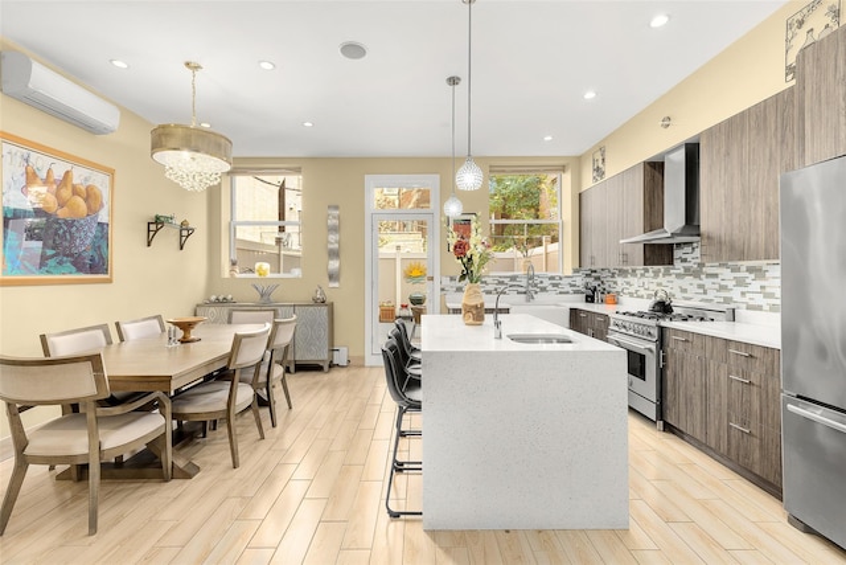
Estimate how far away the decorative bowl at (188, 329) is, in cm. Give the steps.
Edges: (166, 322), (205, 318)
Physical span ≈ 30.1 cm
Span in pixels = √((205 − 166)² + (322 − 318)²) = 39 px
Focal length ≈ 410 px
Depth = focal length × physical span / span in pixels = 410 × 30.1 / 39 = 316.4 cm
